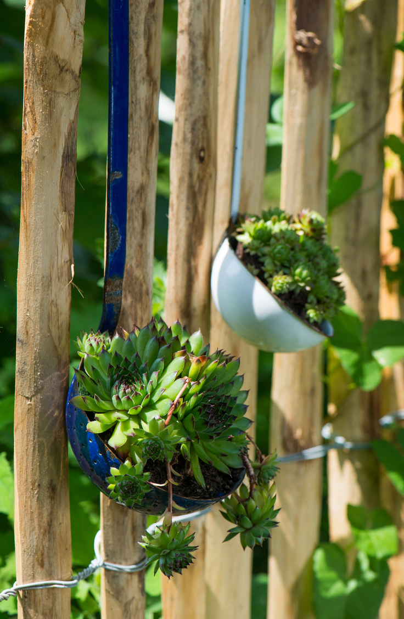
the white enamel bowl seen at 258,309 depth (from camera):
16.4 inches
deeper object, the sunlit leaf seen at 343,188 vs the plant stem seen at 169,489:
The sunlit leaf
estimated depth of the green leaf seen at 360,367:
23.6 inches
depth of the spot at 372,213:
25.5 inches
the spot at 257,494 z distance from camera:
13.7 inches
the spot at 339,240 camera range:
25.7 inches
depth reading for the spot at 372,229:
25.6 inches
